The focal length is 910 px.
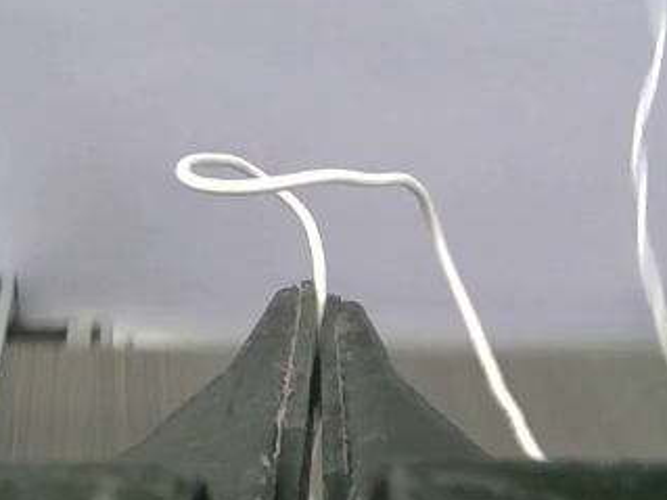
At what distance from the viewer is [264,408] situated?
9.4 centimetres

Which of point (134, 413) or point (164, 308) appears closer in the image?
point (134, 413)

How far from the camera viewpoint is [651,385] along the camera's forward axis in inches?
34.99

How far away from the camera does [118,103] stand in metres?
0.748

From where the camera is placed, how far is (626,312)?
999 mm

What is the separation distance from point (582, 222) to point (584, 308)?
124mm

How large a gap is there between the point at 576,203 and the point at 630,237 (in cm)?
8.3

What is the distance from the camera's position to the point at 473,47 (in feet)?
2.495

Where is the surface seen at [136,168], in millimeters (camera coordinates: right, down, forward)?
(-172, -72, 791)

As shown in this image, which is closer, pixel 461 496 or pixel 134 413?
pixel 461 496

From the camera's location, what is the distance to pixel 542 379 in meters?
0.869

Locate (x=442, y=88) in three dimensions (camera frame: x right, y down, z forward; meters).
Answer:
(0.095, -0.141, 0.783)

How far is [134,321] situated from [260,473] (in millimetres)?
830

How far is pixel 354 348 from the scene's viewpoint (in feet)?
0.381

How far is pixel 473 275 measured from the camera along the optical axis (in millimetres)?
928

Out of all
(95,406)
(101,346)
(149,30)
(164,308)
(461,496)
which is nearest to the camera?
(461,496)

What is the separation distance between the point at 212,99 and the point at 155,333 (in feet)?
0.768

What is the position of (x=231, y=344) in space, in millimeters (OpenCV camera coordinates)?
(-94, 86, 836)

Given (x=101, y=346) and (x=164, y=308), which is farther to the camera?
(x=164, y=308)

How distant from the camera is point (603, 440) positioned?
0.822 meters

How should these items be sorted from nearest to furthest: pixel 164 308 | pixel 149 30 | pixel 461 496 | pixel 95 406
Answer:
pixel 461 496 → pixel 149 30 → pixel 95 406 → pixel 164 308

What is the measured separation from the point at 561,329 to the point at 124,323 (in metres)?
0.464

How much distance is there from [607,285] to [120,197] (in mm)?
515
